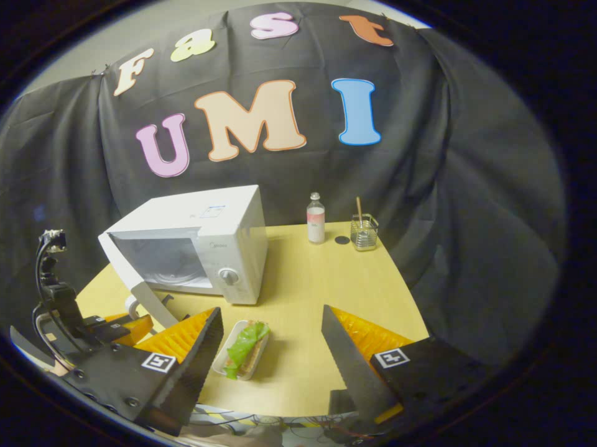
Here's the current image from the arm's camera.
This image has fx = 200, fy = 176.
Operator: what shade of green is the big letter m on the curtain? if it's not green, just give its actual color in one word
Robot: orange
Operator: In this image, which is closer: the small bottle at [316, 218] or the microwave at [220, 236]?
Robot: the microwave
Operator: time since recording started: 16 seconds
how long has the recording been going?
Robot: it's been going for 16 seconds.
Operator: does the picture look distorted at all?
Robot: yes, it has a strong fisheye curve with dark, vignetted edges.
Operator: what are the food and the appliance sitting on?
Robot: a light wooden table
